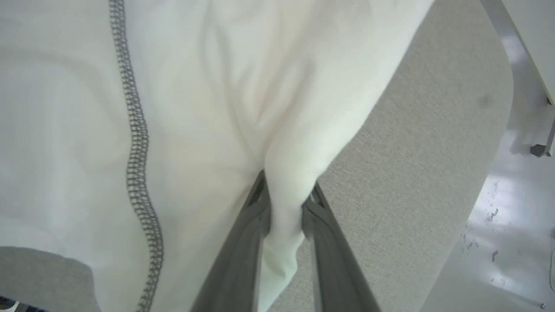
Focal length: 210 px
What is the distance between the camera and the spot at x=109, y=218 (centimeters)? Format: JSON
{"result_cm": 10.5}
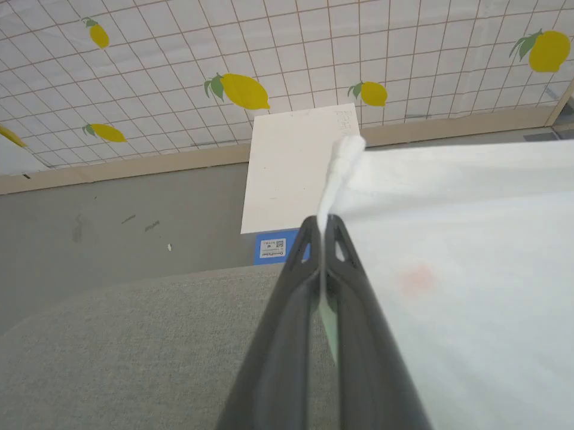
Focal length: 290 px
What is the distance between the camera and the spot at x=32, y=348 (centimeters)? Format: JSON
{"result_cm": 23.6}
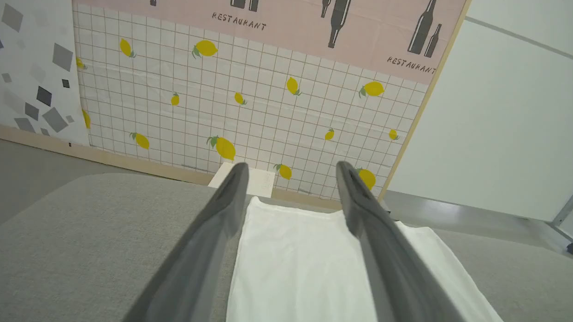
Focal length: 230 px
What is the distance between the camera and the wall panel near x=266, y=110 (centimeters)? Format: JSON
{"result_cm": 84.8}
